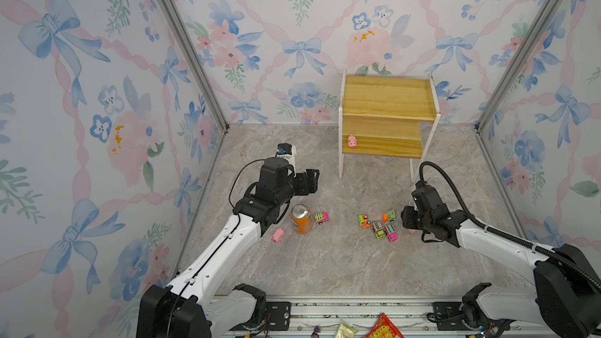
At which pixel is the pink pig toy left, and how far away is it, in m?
(279, 233), 0.891 m
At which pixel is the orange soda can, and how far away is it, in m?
(301, 218), 0.835 m
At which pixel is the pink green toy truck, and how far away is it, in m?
(321, 217), 0.917 m
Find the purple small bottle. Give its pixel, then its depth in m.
(316, 328), 0.735 m
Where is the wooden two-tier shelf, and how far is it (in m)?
(396, 117), 0.797 m
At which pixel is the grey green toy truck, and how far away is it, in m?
(379, 230), 0.888 m
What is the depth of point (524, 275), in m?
0.487
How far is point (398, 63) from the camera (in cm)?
103.3
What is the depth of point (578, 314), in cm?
41.9
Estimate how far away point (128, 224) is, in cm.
67.6
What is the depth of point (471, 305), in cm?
66.5
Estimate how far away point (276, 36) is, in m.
0.948
